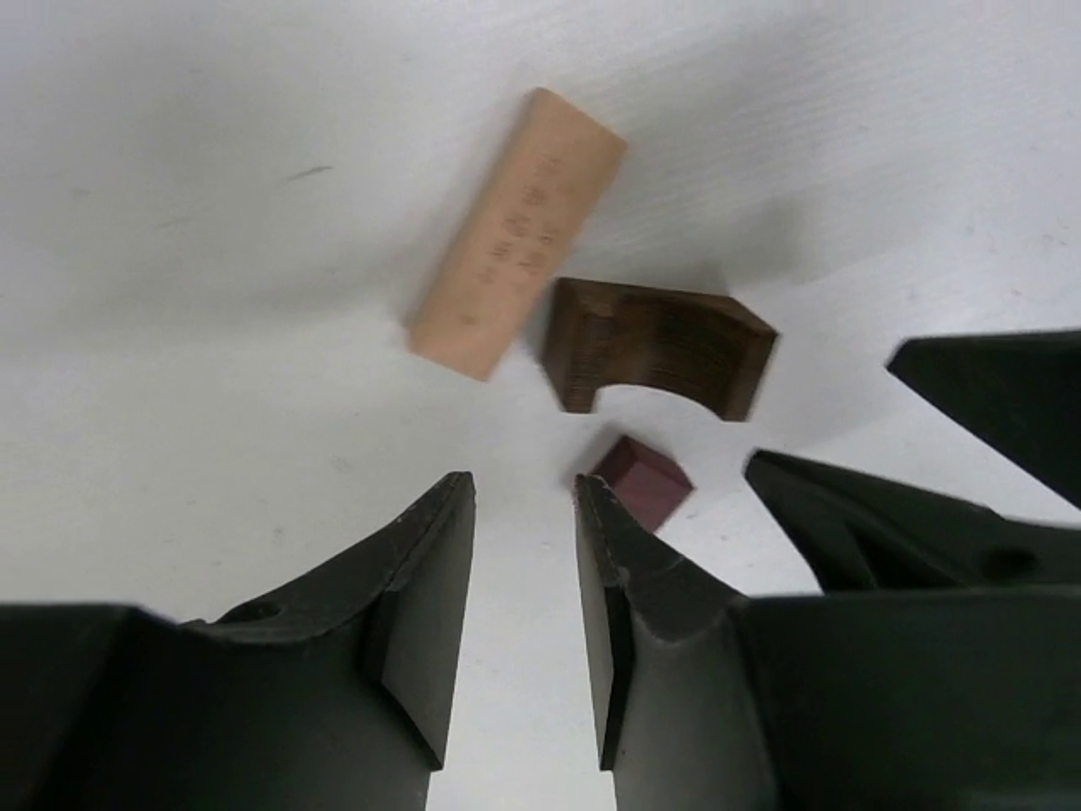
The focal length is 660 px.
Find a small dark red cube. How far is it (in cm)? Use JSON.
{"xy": [642, 478], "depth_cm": 21.9}
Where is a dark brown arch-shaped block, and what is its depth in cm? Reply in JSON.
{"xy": [659, 347], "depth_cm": 19.3}
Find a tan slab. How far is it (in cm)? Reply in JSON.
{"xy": [516, 232], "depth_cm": 16.8}
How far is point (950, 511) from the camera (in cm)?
12.1
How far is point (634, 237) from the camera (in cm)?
19.1
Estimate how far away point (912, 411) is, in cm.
25.4
